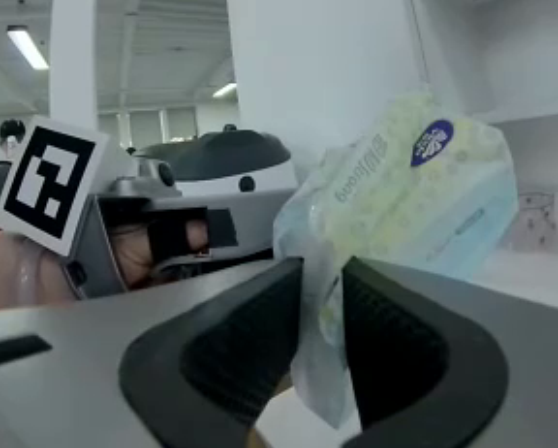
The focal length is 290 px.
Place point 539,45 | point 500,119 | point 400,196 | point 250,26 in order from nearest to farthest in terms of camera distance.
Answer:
point 400,196
point 500,119
point 539,45
point 250,26

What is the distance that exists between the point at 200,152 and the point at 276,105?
0.572m

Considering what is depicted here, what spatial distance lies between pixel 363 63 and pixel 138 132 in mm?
5513

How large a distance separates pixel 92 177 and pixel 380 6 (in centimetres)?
81.6

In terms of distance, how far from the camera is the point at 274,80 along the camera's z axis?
1.187 m

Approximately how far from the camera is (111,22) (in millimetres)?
2303

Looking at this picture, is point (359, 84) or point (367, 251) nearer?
point (367, 251)

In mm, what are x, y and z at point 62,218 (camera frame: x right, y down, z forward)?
(-108, 4, 138)

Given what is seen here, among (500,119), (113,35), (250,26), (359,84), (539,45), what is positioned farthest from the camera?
(113,35)

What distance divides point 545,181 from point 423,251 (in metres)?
0.578

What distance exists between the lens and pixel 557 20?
297mm

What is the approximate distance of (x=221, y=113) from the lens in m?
5.045

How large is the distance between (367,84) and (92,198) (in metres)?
0.807

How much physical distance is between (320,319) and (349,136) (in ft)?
2.818

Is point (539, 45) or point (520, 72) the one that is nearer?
point (539, 45)

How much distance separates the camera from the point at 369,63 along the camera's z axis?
72.1cm

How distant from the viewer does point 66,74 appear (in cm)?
115.3

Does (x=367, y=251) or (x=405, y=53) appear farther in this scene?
(x=405, y=53)

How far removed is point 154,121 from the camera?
17.339 feet

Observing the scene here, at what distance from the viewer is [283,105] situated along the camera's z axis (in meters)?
1.175

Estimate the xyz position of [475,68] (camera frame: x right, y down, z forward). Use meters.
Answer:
(0.372, -0.268, 0.420)

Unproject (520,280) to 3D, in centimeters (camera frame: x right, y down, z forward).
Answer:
(35.2, 11.2, 37.7)

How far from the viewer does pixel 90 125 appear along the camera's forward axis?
4.138ft
